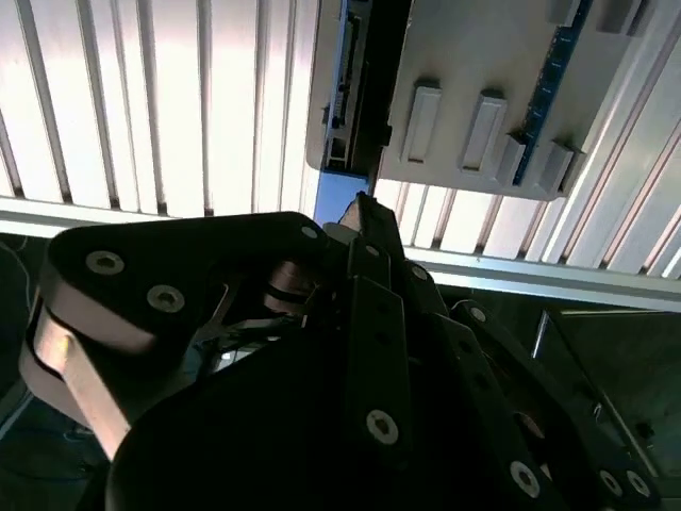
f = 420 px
The z-distance from the camera to the holder seen at (479, 64) is 28.6 cm.
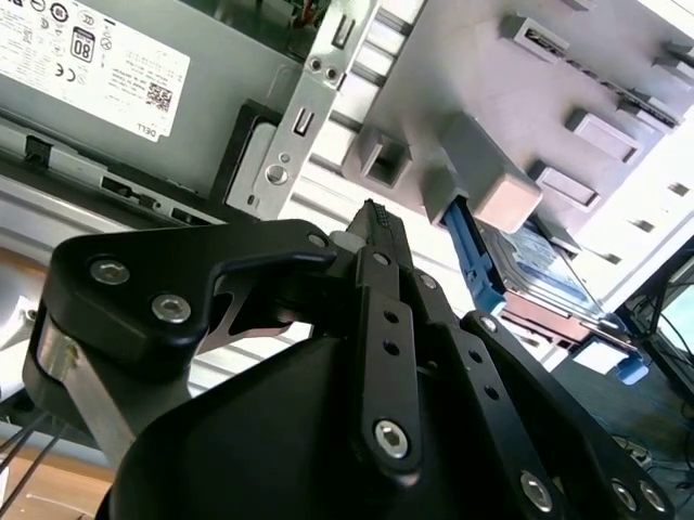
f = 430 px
The z-distance from the camera to the disk seen at (539, 263) is 29.2 cm.
